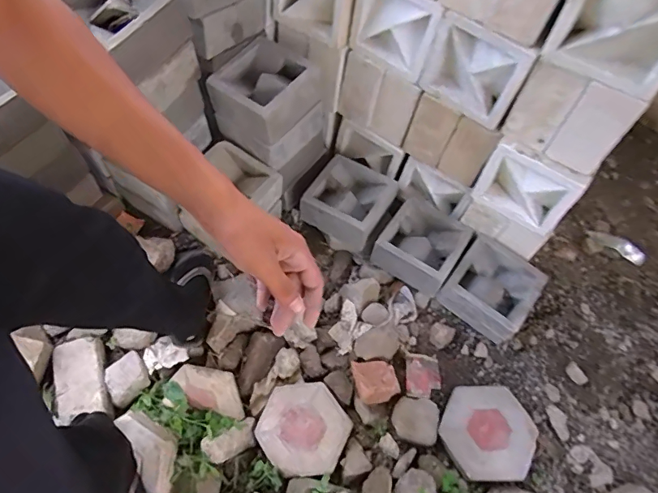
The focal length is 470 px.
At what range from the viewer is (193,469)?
1.006 meters

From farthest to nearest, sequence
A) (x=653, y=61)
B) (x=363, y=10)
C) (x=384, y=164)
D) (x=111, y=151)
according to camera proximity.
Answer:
(x=384, y=164), (x=363, y=10), (x=653, y=61), (x=111, y=151)

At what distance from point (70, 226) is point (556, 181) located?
0.941 meters

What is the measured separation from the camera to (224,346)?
1.184 meters

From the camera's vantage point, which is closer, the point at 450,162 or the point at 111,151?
the point at 111,151

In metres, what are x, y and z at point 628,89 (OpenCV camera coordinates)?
(0.538, -0.283, 0.878)

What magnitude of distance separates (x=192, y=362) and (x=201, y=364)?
0.023 metres

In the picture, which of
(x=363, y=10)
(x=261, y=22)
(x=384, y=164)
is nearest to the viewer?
(x=363, y=10)

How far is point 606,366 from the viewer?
4.102 ft

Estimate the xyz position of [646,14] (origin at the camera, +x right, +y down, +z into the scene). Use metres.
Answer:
(0.497, -0.365, 0.767)

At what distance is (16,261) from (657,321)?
1519 mm

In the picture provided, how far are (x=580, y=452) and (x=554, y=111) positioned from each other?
770 millimetres

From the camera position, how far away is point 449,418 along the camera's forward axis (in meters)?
1.115

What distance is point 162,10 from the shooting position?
2.940ft

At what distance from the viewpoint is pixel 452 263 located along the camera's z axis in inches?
49.72

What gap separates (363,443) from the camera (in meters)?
1.104

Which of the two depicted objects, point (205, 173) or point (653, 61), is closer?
point (205, 173)

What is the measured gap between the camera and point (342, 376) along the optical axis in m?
1.176

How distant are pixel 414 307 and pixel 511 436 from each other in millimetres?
375

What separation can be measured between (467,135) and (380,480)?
31.64 inches

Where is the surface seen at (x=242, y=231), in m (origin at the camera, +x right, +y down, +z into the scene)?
(-0.075, -0.013, 0.401)

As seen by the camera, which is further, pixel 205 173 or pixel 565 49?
pixel 565 49

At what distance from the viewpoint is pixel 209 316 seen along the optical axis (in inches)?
47.76
